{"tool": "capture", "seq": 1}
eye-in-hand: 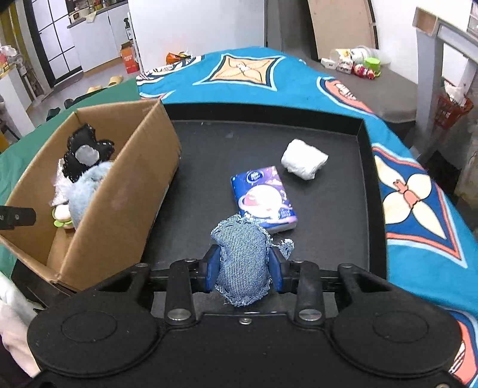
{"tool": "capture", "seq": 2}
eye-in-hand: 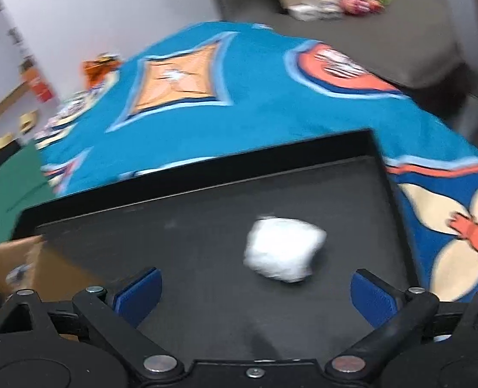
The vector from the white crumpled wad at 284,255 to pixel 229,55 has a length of 335mm.
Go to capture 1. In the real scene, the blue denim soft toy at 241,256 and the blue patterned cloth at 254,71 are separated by 449mm, point to point.
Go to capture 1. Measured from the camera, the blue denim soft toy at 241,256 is 127mm away.
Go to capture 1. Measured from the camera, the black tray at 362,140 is 265mm away.
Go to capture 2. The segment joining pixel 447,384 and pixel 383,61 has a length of 433mm.
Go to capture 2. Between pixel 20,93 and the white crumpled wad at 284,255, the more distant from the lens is pixel 20,93.
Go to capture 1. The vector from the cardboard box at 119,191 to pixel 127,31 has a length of 1745mm.
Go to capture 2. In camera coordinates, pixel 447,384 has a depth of 42mm.
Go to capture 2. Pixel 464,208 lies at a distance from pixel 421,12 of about 466mm.
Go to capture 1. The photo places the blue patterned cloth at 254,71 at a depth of 445mm.
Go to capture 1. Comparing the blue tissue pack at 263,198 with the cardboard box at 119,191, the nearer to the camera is the cardboard box.
